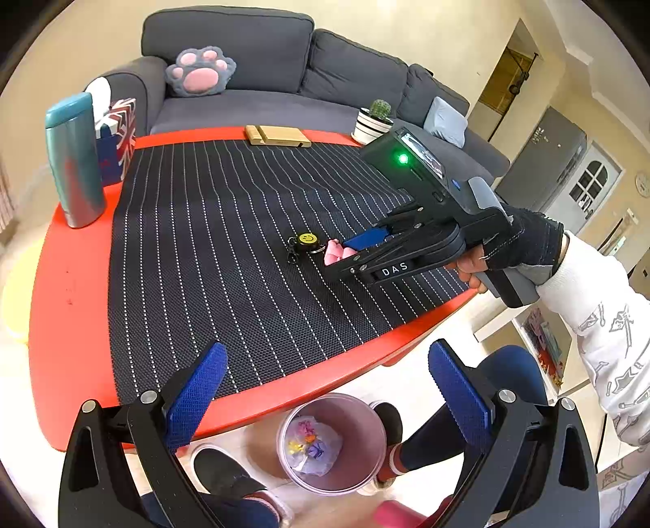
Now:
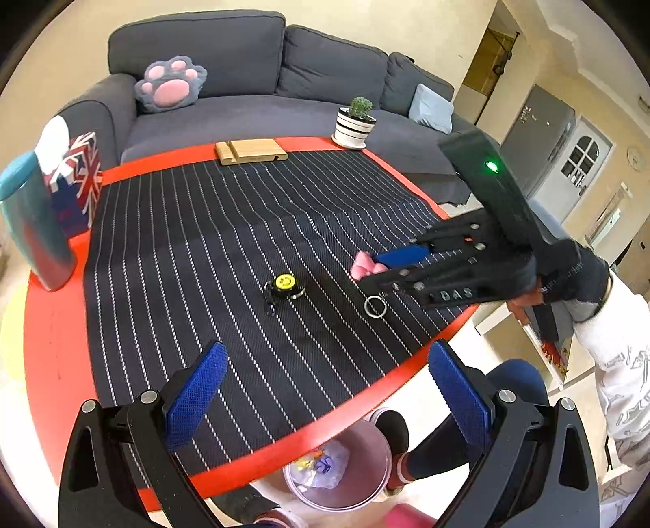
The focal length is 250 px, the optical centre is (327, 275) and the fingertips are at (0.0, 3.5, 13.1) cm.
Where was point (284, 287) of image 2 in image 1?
[306, 242]
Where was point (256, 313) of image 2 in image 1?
[278, 262]
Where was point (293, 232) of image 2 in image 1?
[315, 203]
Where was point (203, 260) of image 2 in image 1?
[232, 215]
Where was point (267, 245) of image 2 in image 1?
[292, 210]
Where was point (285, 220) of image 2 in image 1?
[309, 193]
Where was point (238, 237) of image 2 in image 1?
[265, 200]
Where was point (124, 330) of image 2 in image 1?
[148, 268]
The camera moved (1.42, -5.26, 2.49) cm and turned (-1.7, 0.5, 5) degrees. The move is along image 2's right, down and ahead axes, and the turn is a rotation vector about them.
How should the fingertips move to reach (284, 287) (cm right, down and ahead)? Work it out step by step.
Same point in image 1: (306, 242)
Lens distortion: small
Without the rotation = (306, 242) rotated by (1.7, -0.5, -5) degrees = (301, 236)
Parallax in y = 236 − 287 = -51 px
Pixels from centre = 236 − 275 = -39 px
Depth = (focal length × move down − pixels from centre × move ahead) / parallax = (250 × (-5.26) − (-39) × 2.49) / (-51) = (-1315 − (-97.11)) / (-51) = -1217.89 / (-51) = 23.9 cm
Right of the camera = (x − centre x) × depth / focal length = (284 − 327) × 23.9 / 250 = -4.1 cm
Down from the camera = (y − centre y) × depth / focal length = (287 − 275) × 23.9 / 250 = 1.1 cm
From the fingertips = (right, down, depth) − fingertips = (-4.1, 1.1, 23.9) − (0.0, 3.5, 13.1) = (-4.1, -2.4, 10.8) cm
Would the fingertips close on that exact spot? no
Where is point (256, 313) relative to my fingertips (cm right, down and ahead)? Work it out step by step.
Same point in image 1: (278, 262)
Lens distortion: small
Without the rotation = (278, 262) rotated by (1.7, -0.5, -5) degrees = (274, 259)
Parallax in y = 259 − 313 = -54 px
Pixels from centre = 259 − 275 = -16 px
Depth = (focal length × move down − pixels from centre × move ahead) / parallax = (250 × (-5.26) − (-16) × 2.49) / (-54) = (-1315 − (-39.84)) / (-54) = -1275.16 / (-54) = 23.6 cm
Right of the camera ≈ -7.0 cm
Down from the camera ≈ 3.8 cm
From the fingertips = (right, down, depth) − fingertips = (-7.0, 3.8, 23.6) − (0.0, 3.5, 13.1) = (-7.0, 0.3, 10.5) cm
Would the fingertips close on that exact spot? no
